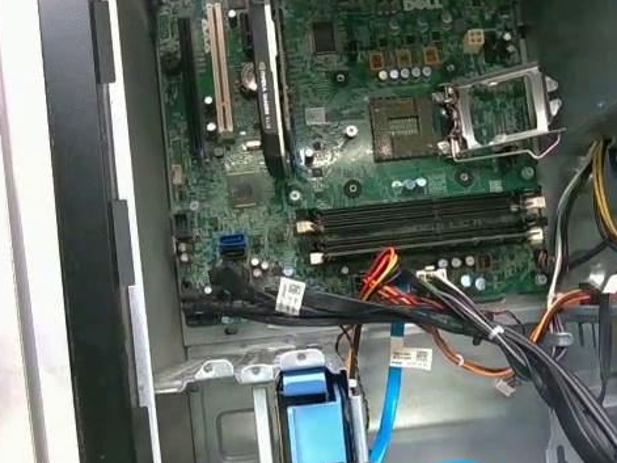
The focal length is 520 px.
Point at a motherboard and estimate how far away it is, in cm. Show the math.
Pixel: (356, 112)
Edges: (167, 133), (550, 133)
Size in the image = 550 - 167 = 383 px
True size ≈ 24.6 cm
Distance from the camera = focal length × true size / size in the image = 520 × 24.6 / 383 = 33.4 cm
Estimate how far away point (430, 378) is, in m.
0.358
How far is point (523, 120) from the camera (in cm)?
34.5
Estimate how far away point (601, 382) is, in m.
0.271
